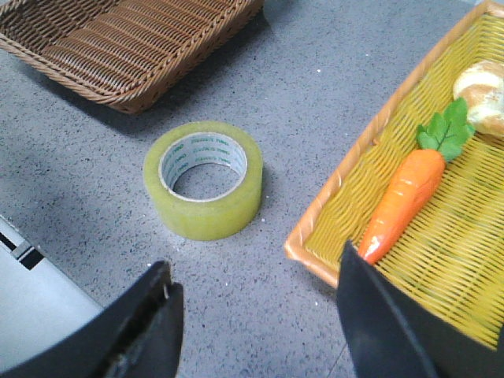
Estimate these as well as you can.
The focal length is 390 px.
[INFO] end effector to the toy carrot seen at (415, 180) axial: 0.231 metres
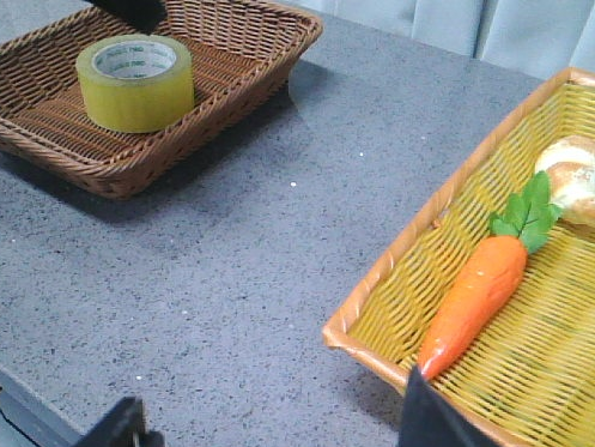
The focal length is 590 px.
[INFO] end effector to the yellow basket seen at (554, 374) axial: 0.247 metres
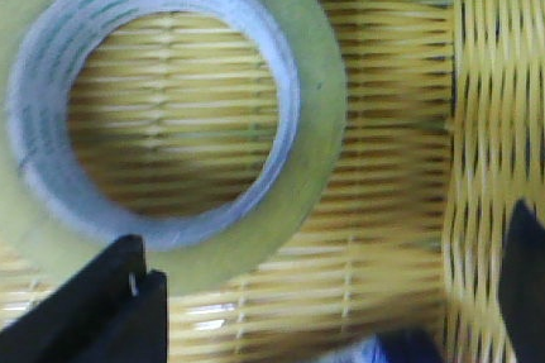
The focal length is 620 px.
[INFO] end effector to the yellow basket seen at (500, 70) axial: 0.112 metres
